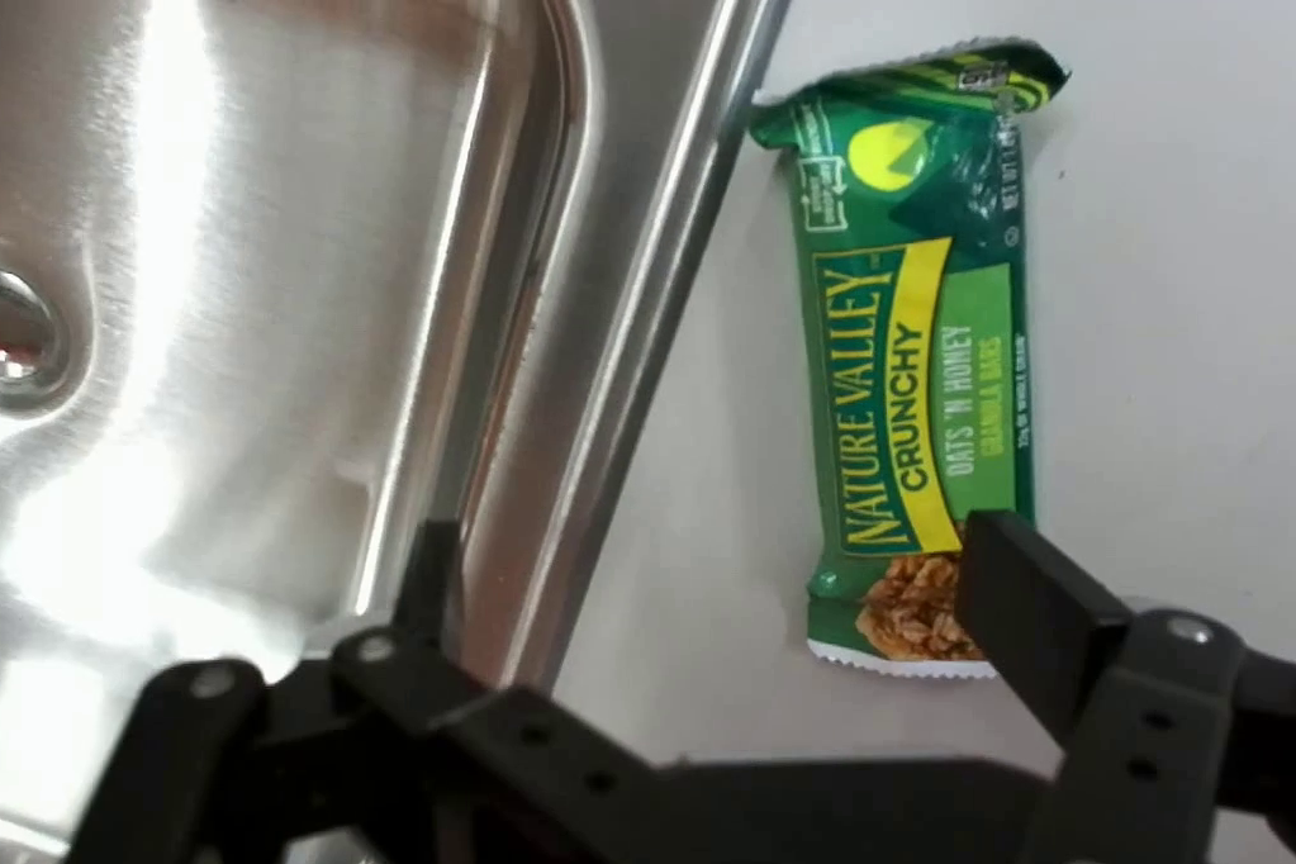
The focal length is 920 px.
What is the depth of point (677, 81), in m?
0.189
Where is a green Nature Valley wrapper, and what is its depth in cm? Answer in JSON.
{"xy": [897, 131], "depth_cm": 17.4}
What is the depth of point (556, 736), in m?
0.091
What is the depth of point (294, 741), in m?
0.105
